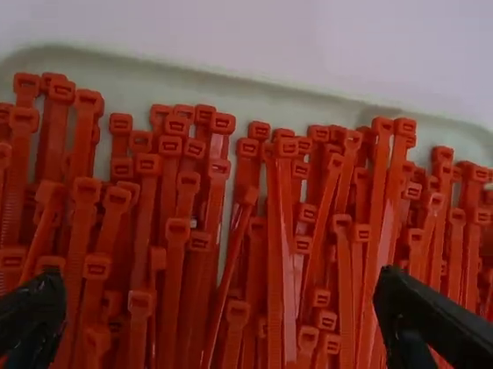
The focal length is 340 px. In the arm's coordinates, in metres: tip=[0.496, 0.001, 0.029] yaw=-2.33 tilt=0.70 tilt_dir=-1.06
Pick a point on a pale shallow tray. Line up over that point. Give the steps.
Pale shallow tray: pixel (131, 83)
Going straight down, the gripper lands at: (196, 271)
Gap right in the picture: about -0.028 m
Gap up in the picture: about 0.077 m
Picture right, in the arm's axes = (cos(yaw), sin(yaw)) = (cos(-2.33), sin(-2.33)) = (-0.688, -0.725)
Picture up, in the arm's axes = (-sin(yaw), cos(yaw)) = (0.725, -0.688)
Move = gap right * picture right + gap up * picture up = -0.028 * (-0.688, -0.725) + 0.077 * (0.725, -0.688) = (0.075, -0.033) m
New position = tip + move = (0.496, 0.001) + (0.075, -0.033) = (0.571, -0.032) m
Distance to move = sqrt(0.075^2 + (-0.033)^2) = 0.082 m
Lined up before moving (within 0.02 m)? 0.082 >= 0.02, so no
